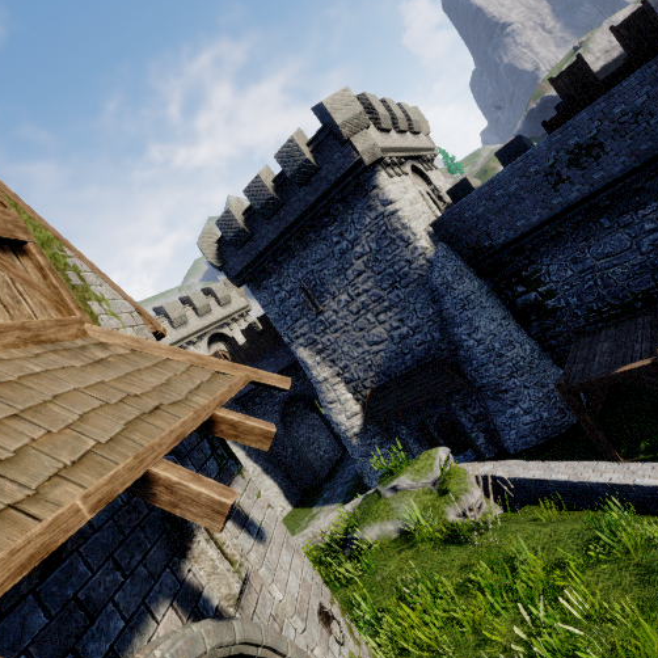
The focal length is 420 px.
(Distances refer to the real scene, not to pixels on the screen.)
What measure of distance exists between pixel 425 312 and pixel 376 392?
5045 mm

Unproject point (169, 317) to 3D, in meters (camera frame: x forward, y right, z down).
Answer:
(29.98, -11.49, -0.90)

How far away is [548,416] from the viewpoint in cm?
1725

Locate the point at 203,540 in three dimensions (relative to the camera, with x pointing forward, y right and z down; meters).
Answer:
(3.53, -1.03, 1.73)

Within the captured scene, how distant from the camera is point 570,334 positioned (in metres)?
18.2

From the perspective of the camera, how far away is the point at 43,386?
8.86 feet

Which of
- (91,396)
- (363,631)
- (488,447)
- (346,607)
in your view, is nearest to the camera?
(91,396)

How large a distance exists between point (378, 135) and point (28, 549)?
19.7m

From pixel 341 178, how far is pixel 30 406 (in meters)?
17.3

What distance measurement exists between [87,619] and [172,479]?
94 cm

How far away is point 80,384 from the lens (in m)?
2.93

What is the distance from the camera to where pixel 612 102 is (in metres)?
13.6

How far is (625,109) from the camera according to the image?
13523mm

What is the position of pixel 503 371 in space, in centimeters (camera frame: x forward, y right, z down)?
(1755, 720, 169)

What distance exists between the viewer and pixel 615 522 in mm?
6263

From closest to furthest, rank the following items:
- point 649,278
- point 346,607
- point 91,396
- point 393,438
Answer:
point 91,396
point 346,607
point 649,278
point 393,438

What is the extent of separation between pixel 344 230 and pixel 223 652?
17887mm

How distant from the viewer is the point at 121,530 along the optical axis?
3004 millimetres

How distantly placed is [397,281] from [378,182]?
4415 mm

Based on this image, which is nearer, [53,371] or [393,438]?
[53,371]

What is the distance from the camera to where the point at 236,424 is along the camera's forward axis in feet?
11.6

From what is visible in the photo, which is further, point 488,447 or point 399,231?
point 488,447

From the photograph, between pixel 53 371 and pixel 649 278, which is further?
pixel 649 278
